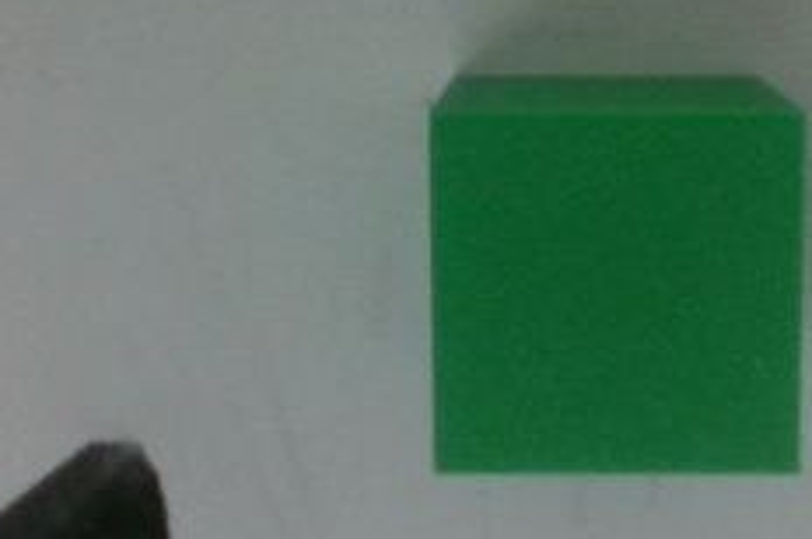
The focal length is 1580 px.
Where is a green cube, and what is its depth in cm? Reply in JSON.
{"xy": [614, 278], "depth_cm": 20.2}
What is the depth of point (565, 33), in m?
0.251
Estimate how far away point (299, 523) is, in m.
0.264
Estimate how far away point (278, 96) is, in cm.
25.2
